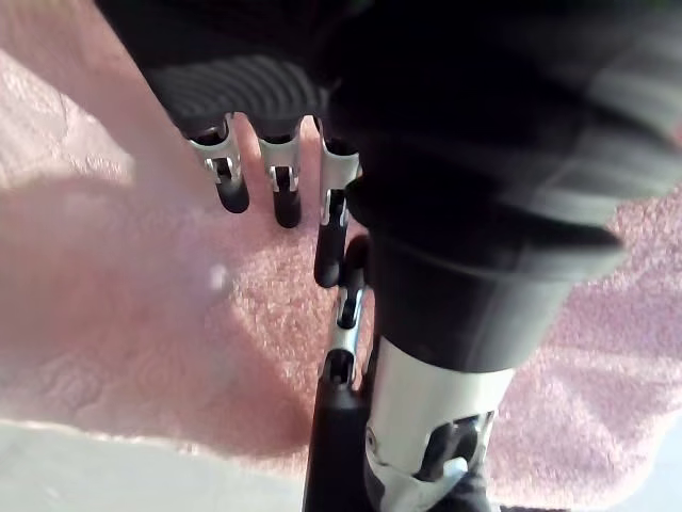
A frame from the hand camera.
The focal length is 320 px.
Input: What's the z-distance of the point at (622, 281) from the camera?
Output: Approximately 17.1 centimetres.
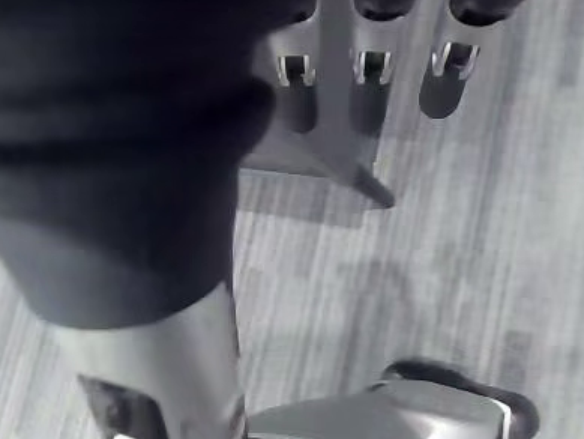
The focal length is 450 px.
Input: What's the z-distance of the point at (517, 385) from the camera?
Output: Approximately 54.8 centimetres.
